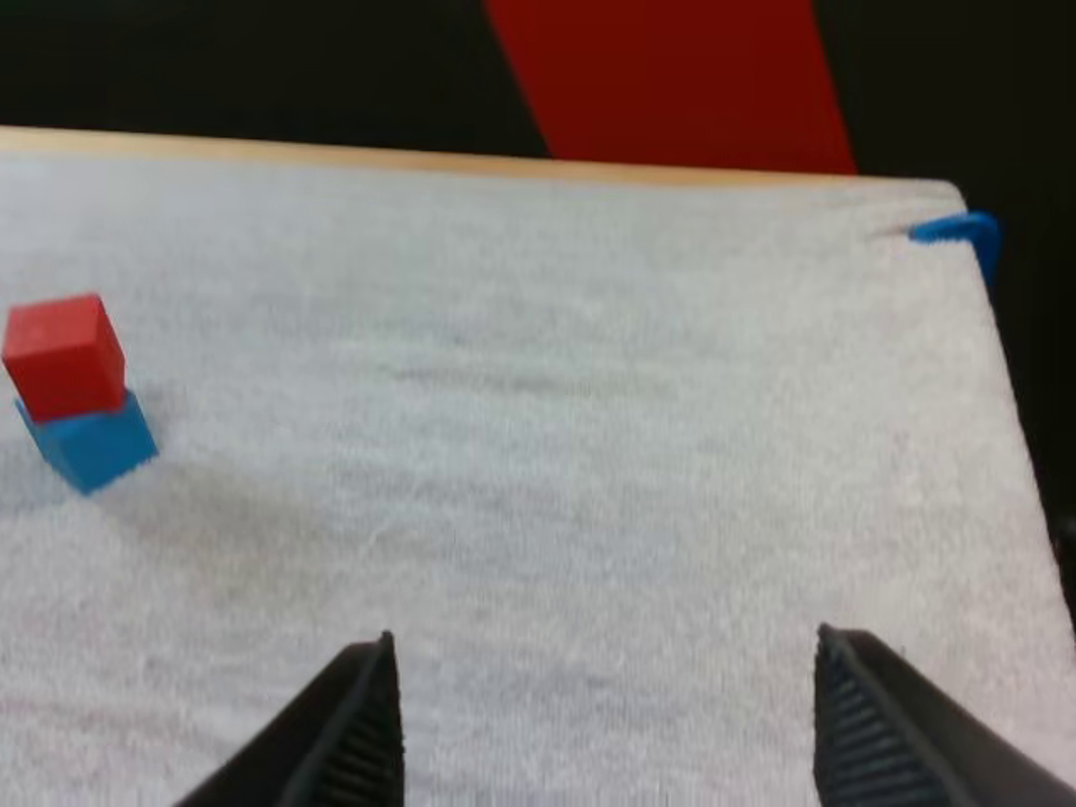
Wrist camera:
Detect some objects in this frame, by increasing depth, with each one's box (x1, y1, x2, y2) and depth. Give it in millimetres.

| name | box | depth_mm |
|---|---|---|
| red cube | [2, 294, 124, 422] | 442 |
| blue cube | [17, 390, 156, 494] | 469 |
| white cloth | [0, 155, 1076, 805] | 484 |

